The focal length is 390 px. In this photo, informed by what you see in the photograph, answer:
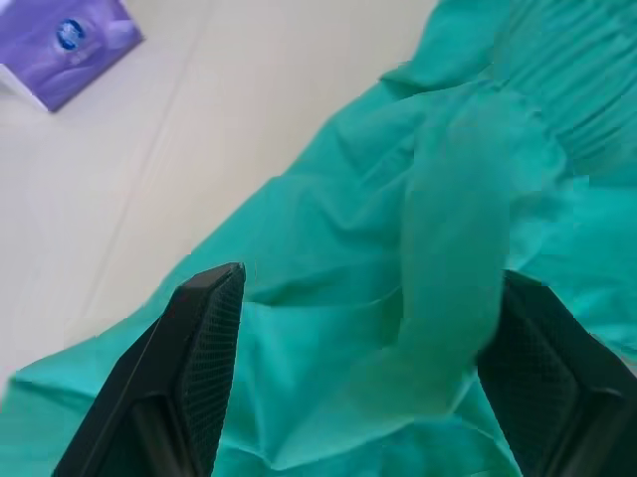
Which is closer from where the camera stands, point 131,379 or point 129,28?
point 131,379

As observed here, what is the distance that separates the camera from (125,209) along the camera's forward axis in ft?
0.812

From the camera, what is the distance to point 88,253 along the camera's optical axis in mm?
234

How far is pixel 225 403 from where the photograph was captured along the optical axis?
0.086m

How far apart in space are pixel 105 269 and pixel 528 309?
0.221 metres

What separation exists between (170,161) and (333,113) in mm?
116

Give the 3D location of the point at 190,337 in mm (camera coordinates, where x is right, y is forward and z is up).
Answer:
(-22, 67, -17)

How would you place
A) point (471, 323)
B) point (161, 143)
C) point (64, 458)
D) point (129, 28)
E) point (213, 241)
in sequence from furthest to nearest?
point (129, 28)
point (161, 143)
point (213, 241)
point (471, 323)
point (64, 458)

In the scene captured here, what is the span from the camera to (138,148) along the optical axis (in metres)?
0.281

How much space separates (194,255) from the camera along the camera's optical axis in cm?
20.3

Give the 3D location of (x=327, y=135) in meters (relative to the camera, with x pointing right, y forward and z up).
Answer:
(0.005, 0.209, 0.056)

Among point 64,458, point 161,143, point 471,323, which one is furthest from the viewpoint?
point 161,143

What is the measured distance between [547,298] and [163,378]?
70 mm

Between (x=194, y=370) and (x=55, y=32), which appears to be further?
(x=55, y=32)

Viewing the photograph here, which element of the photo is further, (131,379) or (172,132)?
(172,132)

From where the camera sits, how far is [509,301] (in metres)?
0.074

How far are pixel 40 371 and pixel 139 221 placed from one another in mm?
94

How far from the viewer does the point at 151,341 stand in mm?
68

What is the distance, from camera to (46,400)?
17.1 cm

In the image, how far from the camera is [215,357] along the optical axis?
7.7 cm

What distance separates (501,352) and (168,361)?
61 millimetres

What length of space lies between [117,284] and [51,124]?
0.696 ft

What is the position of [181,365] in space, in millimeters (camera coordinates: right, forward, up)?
(-22, 63, -20)
